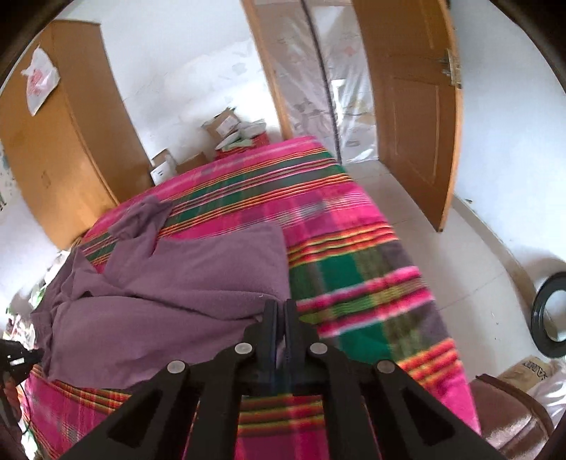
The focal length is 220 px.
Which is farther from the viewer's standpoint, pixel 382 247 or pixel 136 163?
pixel 136 163

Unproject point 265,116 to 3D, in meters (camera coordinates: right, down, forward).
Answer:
(-0.102, -0.865, 1.239)

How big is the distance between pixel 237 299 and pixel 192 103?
1467mm

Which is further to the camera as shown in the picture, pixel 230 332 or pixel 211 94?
pixel 211 94

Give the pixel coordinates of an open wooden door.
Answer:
[414,106]

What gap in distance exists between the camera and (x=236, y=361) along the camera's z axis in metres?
0.07

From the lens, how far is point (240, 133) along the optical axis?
1.12 meters

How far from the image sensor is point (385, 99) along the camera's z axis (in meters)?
1.21

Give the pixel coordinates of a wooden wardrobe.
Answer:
(64,142)

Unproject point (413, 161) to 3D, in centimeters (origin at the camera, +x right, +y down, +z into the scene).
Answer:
(87.2, -57.5, 115.3)

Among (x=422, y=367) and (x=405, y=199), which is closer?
(x=422, y=367)

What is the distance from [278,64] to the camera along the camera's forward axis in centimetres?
118.3

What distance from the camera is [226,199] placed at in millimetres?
356

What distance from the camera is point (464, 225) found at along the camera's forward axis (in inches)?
39.70

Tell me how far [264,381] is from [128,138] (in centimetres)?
159.3

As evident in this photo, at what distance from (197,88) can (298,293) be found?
4.810 ft

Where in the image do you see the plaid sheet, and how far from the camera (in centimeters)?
[354,248], 21.1 centimeters

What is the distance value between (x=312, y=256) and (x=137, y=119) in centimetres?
162.1

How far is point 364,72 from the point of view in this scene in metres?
1.25

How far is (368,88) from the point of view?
1.36 meters
